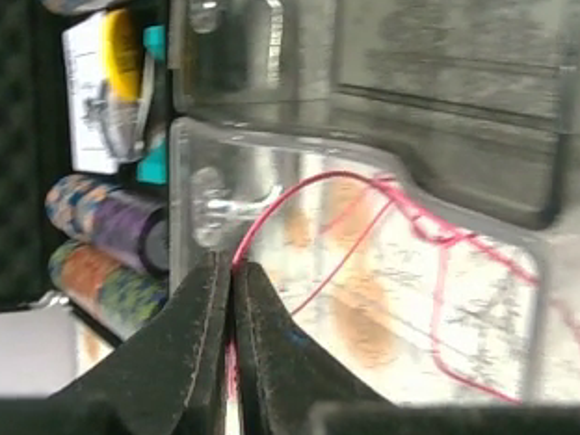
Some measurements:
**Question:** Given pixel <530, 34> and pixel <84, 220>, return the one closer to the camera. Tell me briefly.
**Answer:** pixel <530, 34>

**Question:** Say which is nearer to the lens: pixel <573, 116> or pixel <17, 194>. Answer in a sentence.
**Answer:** That's pixel <573, 116>.

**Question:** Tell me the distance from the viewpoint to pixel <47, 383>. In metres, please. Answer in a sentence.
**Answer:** I'd say 0.625 m.

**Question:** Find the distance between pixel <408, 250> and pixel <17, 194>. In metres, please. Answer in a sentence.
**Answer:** It comes to 0.340 m.

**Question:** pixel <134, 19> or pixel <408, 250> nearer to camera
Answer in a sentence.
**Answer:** Pretty sure it's pixel <408, 250>.

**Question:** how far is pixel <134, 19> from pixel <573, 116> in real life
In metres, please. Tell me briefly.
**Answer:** Roughly 0.301 m.

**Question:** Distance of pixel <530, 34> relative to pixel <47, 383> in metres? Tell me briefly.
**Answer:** approx 0.537 m

